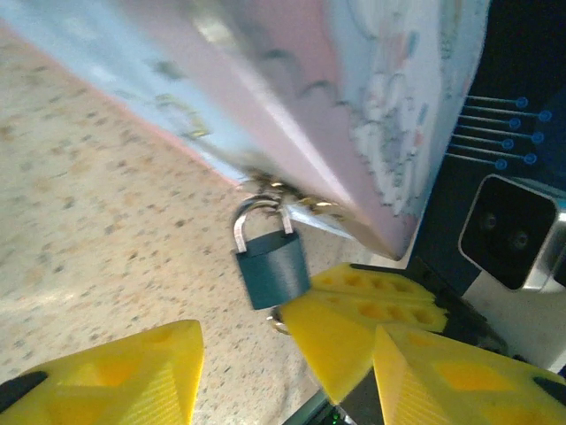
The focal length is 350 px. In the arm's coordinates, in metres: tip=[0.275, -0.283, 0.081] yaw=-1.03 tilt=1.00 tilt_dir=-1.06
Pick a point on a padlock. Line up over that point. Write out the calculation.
Padlock: at (271, 261)
Where the gripper would land: (130, 256)
Gap right in the picture ~ 0.021 m
Gap up in the picture ~ 0.004 m
Picture right, in the arm's axes = (cos(yaw), sin(yaw)) = (cos(-1.03), sin(-1.03)) = (0.515, -0.857)
Picture up, in the arm's axes = (-sin(yaw), cos(yaw)) = (0.857, 0.515)
Move = gap right * picture right + gap up * picture up = 0.021 * (0.515, -0.857) + 0.004 * (0.857, 0.515) = (0.014, -0.016) m
Target = tip + move = (0.275, -0.283) + (0.014, -0.016) = (0.289, -0.299) m
Length of the move = sqrt(0.014**2 + (-0.016)**2) = 0.021 m
Lined up to begin with (within 0.02 m)? 0.021 >= 0.02, so no
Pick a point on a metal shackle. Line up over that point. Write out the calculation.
Metal shackle: at (252, 204)
Where the gripper would land: (130, 256)
Gap right in the picture ~ 0.021 m
Gap up in the picture ~ 0.023 m
Picture right, in the arm's axes = (cos(yaw), sin(yaw)) = (cos(-1.03), sin(-1.03)) = (0.515, -0.857)
Picture up, in the arm's axes = (-sin(yaw), cos(yaw)) = (0.857, 0.515)
Move = gap right * picture right + gap up * picture up = 0.021 * (0.515, -0.857) + 0.023 * (0.857, 0.515) = (0.031, -0.006) m
Target = tip + move = (0.275, -0.283) + (0.031, -0.006) = (0.306, -0.289) m
Length of the move = sqrt(0.031**2 + (-0.006)**2) = 0.032 m
Lined up to begin with (within 0.02 m)? 0.032 >= 0.02, so no
